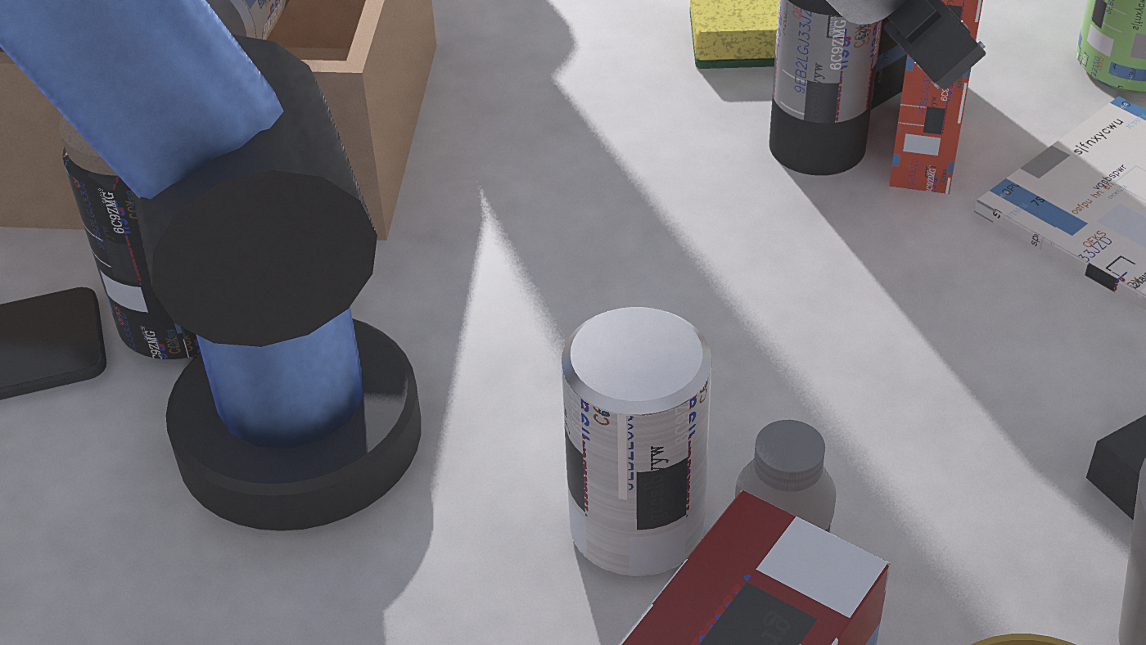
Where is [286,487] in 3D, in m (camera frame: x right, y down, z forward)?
(-0.138, 0.079, 0.766)

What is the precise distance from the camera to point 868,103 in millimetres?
954

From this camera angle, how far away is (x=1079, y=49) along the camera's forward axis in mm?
1037

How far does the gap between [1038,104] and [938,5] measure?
0.331m

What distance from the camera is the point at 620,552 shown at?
29.41 inches

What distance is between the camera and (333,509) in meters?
0.781

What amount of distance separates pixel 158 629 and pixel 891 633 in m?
0.341

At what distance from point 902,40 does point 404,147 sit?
36.7cm

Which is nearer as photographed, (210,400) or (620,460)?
(620,460)

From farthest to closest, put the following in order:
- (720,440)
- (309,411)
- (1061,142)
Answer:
1. (1061,142)
2. (720,440)
3. (309,411)

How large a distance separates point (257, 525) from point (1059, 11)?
657mm

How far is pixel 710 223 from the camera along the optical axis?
94.5 centimetres

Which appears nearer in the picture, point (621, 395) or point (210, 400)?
point (621, 395)

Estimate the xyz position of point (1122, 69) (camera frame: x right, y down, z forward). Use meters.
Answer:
(0.347, -0.160, 1.009)

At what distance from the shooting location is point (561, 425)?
2.736 ft

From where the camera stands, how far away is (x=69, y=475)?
32.26 inches

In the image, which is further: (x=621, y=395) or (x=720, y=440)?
(x=720, y=440)

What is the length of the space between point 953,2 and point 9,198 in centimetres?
55.5

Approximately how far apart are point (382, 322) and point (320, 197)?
0.767 ft

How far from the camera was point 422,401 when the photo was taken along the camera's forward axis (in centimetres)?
84.9

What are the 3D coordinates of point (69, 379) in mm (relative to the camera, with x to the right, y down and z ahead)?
(-272, 31, 862)

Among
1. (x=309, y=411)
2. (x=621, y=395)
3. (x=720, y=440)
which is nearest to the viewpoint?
(x=621, y=395)

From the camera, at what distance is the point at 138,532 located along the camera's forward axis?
79.1 centimetres
